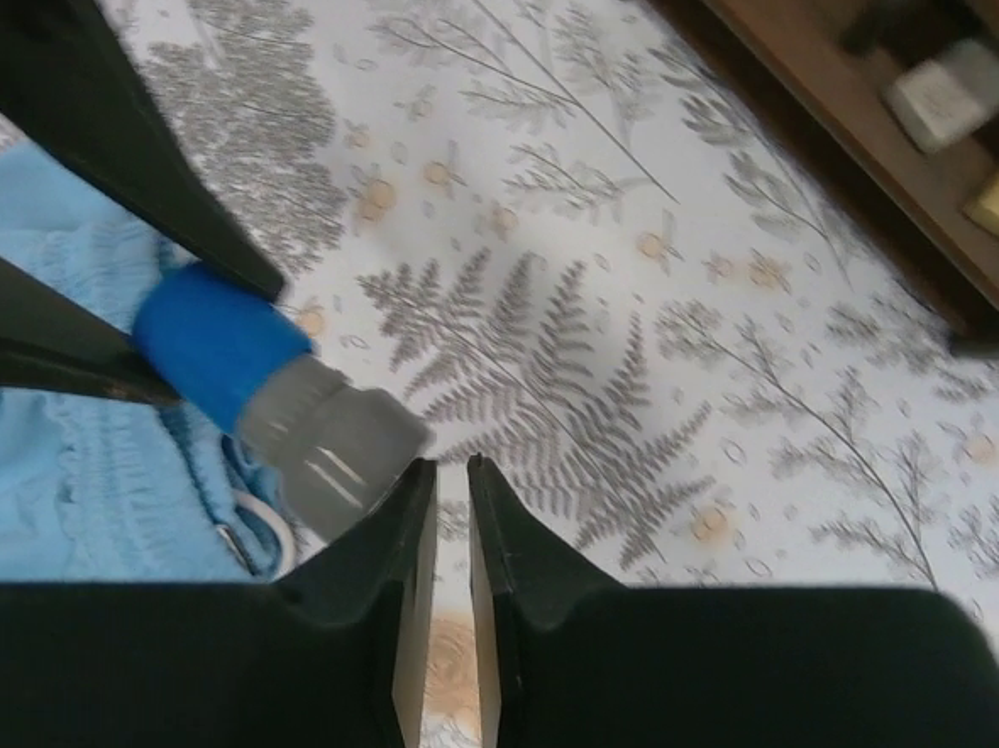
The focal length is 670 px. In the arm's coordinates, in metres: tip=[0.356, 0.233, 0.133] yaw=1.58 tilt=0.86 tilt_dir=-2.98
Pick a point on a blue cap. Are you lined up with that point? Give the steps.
Blue cap: pixel (210, 335)
Where the gripper would land, going straight down: (509, 427)
Gap right in the image ≈ -0.045 m
Gap up in the image ≈ 0.029 m
Image right, in the arm's axes = (cos(yaw), sin(yaw)) = (cos(1.58), sin(1.58)) = (-0.009, 1.000)
Image up, in the arm's axes = (-sin(yaw), cos(yaw)) = (-1.000, -0.009)
Move = gap right * image right + gap up * image up = -0.045 * (-0.009, 1.000) + 0.029 * (-1.000, -0.009) = (-0.029, -0.045) m
Goal = tip + move = (0.356, 0.233) + (-0.029, -0.045) = (0.327, 0.188) m
Length of the move = sqrt((-0.029)^2 + (-0.045)^2) = 0.054 m
Lined up (within 0.02 m)? 0.054 >= 0.02, so no
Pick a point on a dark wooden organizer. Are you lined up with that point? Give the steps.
Dark wooden organizer: pixel (771, 31)
Where the gripper would land, going straight down: (509, 427)
Gap right in the image ≈ 0.085 m
Gap up in the image ≈ 0.123 m
Image right, in the arm's axes = (cos(yaw), sin(yaw)) = (cos(1.58), sin(1.58)) = (-0.009, 1.000)
Image up, in the arm's axes = (-sin(yaw), cos(yaw)) = (-1.000, -0.009)
Move = gap right * image right + gap up * image up = 0.085 * (-0.009, 1.000) + 0.123 * (-1.000, -0.009) = (-0.124, 0.084) m
Goal = tip + move = (0.356, 0.233) + (-0.124, 0.084) = (0.232, 0.317) m
Length of the move = sqrt((-0.124)^2 + 0.084^2) = 0.150 m
Lined up (within 0.02 m)? 0.150 >= 0.02, so no
